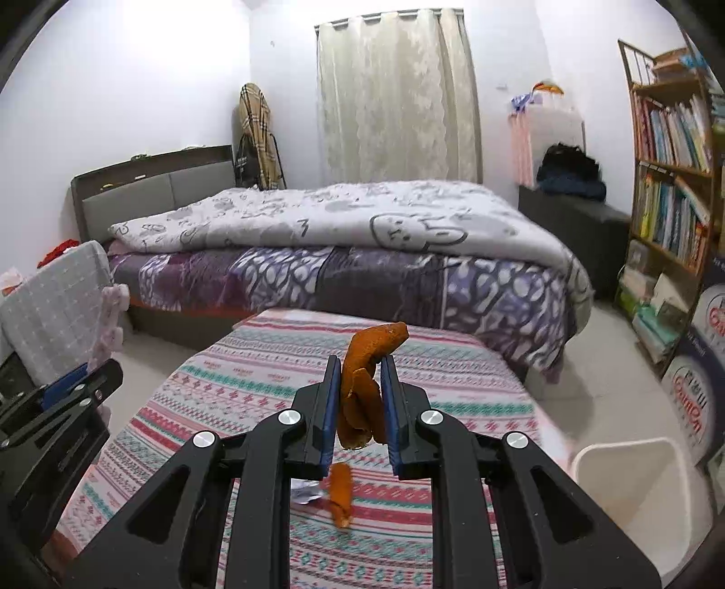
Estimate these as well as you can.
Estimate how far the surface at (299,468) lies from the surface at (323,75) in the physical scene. Approx. 2.98 m.
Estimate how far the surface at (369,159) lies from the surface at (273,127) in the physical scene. Approx. 1.13 m.
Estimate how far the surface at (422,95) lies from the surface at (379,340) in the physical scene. Approx. 2.63 m.
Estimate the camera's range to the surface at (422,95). Approx. 1.97 m.
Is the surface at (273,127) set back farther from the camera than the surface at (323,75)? Yes.
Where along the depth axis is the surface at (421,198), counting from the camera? Approx. 1.09 m.
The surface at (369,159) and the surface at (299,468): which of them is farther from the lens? The surface at (369,159).
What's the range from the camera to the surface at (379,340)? Approx. 0.12 m.
